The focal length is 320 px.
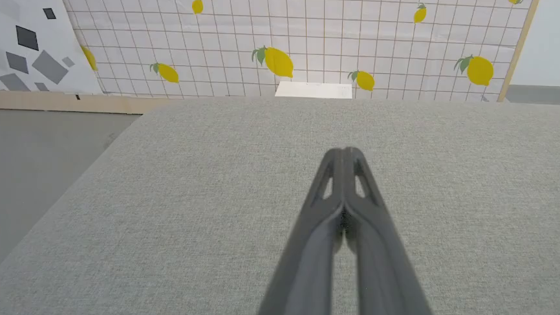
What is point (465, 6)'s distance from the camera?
2.212ft

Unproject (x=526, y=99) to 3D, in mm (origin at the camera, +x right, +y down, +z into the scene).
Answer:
(804, -189, 916)

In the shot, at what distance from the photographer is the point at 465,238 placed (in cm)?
21.6

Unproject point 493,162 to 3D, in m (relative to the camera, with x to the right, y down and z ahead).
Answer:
(0.204, 0.005, 0.278)

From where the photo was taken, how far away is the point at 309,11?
2.474ft

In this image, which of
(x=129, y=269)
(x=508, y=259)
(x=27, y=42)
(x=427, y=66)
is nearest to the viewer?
(x=508, y=259)

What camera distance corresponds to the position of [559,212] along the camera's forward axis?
8.71 inches

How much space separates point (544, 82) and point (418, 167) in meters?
0.989

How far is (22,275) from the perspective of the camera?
255 millimetres

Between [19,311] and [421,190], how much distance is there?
298mm

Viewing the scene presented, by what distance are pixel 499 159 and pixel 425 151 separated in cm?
7.2

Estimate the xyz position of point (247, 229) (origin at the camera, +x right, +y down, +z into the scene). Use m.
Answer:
(-0.023, 0.054, 0.249)

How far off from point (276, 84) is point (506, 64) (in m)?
0.622

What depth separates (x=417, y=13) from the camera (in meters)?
0.708

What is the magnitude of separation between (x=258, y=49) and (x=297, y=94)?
0.521ft

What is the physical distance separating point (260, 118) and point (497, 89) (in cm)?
75.1

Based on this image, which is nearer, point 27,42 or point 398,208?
point 398,208

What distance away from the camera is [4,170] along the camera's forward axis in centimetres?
89.6

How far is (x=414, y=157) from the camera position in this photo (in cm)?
29.3

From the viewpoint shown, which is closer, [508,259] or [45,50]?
[508,259]

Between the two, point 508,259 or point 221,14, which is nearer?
point 508,259

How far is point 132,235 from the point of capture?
26.5 centimetres

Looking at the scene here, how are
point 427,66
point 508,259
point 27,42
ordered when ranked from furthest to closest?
point 27,42
point 427,66
point 508,259
